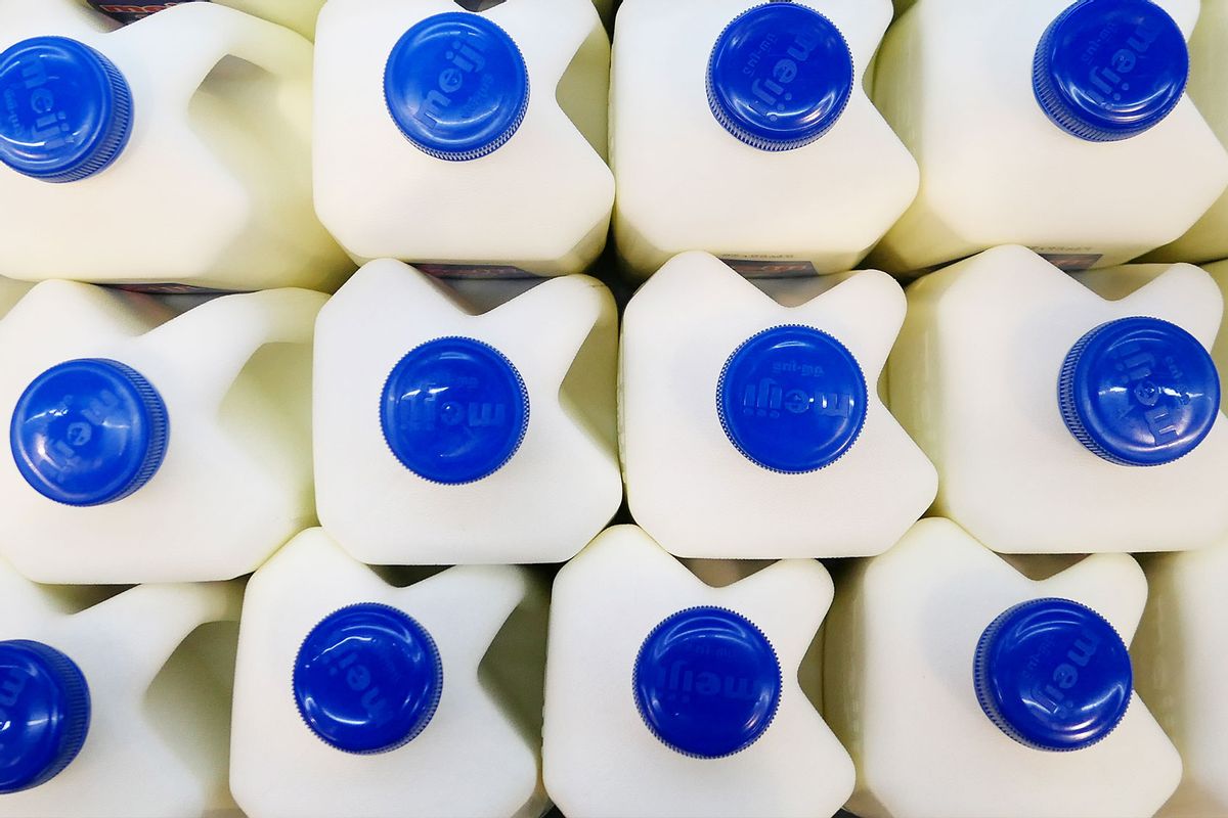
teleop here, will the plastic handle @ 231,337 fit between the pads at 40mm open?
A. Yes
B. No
A
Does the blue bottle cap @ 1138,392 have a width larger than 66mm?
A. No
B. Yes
A
